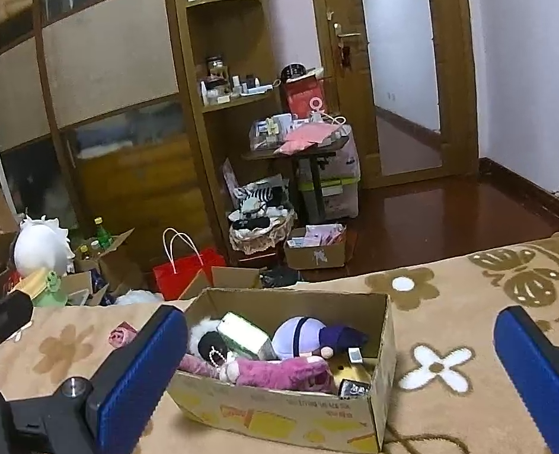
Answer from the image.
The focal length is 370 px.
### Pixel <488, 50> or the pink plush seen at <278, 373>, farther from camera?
Pixel <488, 50>

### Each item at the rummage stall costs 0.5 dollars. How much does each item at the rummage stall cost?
0.5 dollars

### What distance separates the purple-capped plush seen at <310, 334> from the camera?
38 centimetres

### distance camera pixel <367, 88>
186 centimetres

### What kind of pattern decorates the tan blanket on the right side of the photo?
Flowers and a butterfly

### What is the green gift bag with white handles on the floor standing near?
The gift bag is red, not green; it's near cardboard boxes

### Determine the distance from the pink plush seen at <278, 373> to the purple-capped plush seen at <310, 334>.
7 centimetres

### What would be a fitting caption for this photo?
Gripper facing a box of soft toys

